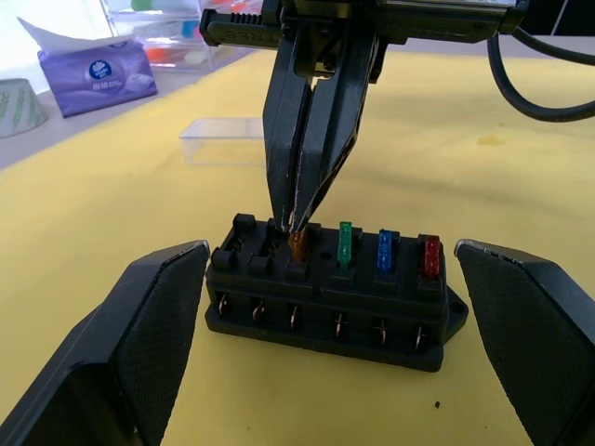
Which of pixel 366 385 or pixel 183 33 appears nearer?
pixel 366 385

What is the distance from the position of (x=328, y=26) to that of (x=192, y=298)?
10.6 cm

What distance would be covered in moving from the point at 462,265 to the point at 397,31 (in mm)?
88

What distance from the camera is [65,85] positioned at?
422 mm

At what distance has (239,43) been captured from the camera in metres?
0.163

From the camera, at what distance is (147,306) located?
6.7cm

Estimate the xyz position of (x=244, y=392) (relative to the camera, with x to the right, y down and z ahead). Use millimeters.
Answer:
(-20, 63, 133)

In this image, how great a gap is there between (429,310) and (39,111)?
0.493 metres

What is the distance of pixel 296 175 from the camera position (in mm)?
131

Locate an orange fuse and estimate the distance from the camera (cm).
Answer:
(299, 245), 14.3 cm

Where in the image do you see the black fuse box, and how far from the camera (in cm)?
(335, 301), 13.7 cm

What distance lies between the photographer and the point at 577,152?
256 mm

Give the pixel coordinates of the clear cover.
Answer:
[223,142]

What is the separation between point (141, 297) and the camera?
0.067m

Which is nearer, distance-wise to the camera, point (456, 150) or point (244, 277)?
point (244, 277)

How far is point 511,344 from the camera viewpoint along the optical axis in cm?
7.6

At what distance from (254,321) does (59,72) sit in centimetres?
42.8

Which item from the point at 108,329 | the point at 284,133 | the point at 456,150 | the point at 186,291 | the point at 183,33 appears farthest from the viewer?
the point at 183,33

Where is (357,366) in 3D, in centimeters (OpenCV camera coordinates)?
(2.2, 5.5, 13.9)

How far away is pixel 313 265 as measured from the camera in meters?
0.144
